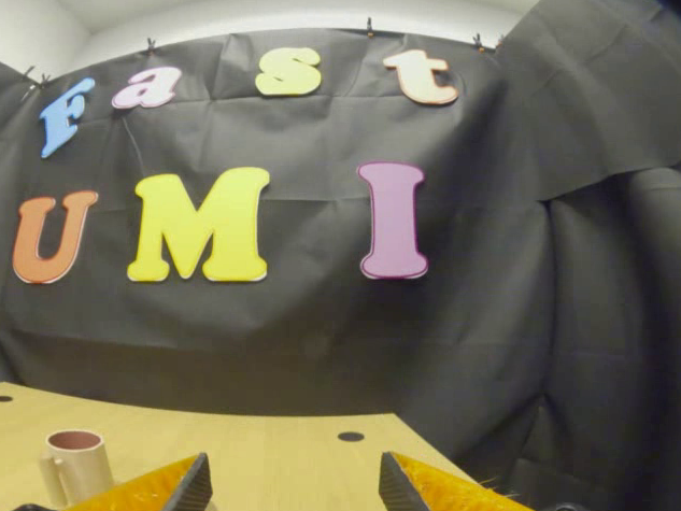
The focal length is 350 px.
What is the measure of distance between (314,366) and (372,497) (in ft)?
1.365

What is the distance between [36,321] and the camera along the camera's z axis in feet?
2.313

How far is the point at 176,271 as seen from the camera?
0.798m

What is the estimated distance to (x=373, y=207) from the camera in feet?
2.711

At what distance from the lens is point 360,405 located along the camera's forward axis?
2.544ft

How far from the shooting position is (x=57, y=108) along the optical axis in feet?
3.139

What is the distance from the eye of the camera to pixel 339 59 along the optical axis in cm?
102.4

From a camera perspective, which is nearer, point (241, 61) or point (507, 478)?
point (507, 478)

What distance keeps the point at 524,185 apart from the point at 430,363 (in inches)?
23.76

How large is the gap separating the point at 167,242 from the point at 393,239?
57.2 centimetres

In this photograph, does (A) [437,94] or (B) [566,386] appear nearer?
(B) [566,386]

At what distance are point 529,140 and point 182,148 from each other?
3.338 feet

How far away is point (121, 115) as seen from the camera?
92.9cm

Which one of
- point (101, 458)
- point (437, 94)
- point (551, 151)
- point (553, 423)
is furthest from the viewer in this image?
point (437, 94)

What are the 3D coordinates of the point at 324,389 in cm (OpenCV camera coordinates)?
(-3.4, 36.7, 77.2)

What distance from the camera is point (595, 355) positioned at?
594 mm

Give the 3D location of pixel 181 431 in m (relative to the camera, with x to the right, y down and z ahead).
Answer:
(-0.341, 0.426, 0.592)

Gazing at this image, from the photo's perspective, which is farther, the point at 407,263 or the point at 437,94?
the point at 437,94

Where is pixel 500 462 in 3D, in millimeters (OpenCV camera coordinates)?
(465, 607, 703)

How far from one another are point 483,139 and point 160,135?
961 mm

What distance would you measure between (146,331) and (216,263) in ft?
0.886

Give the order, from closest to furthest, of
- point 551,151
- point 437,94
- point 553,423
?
point 553,423, point 551,151, point 437,94

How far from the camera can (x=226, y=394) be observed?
2.446 feet
